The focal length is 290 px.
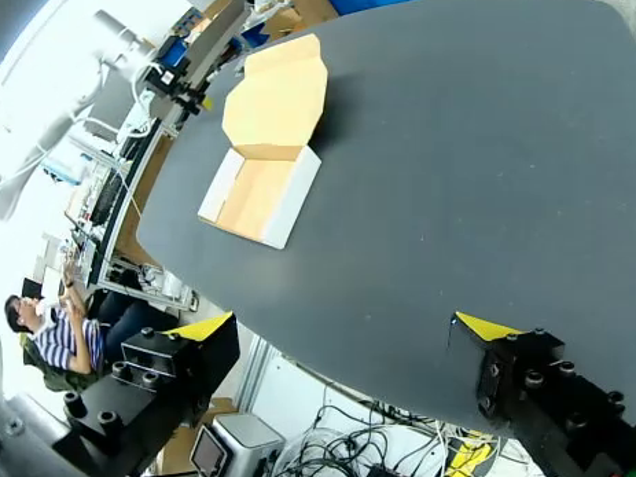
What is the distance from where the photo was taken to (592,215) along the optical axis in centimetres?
18.2

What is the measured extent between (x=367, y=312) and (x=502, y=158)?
0.728 feet

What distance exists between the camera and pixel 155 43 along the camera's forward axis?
98.16 inches

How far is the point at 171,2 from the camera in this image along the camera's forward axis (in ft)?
7.654

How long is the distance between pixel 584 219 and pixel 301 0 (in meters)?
2.521

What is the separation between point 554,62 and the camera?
235 millimetres

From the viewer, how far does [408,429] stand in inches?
30.53

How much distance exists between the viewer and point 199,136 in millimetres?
727

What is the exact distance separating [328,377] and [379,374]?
0.197 ft

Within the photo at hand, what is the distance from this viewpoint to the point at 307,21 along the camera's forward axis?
1823 millimetres

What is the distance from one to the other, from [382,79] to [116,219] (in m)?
1.435

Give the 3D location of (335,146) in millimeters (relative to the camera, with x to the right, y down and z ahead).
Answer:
(25, -133, 404)

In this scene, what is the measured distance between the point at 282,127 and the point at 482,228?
314mm

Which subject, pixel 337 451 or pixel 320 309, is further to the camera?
pixel 337 451

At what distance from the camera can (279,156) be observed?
45.4 centimetres

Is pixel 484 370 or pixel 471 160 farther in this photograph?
pixel 471 160

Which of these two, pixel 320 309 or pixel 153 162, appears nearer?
pixel 320 309

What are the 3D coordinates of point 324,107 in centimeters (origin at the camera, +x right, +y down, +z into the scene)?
(0.8, -21.8, 45.1)

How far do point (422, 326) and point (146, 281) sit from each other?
2.161 m

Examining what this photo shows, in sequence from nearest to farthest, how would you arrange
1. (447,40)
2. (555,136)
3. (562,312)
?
(562,312) → (555,136) → (447,40)

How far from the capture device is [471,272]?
9.65 inches

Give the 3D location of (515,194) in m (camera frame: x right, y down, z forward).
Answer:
(0.198, -0.042, 0.239)

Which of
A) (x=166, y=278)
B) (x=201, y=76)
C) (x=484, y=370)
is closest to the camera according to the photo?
(x=484, y=370)
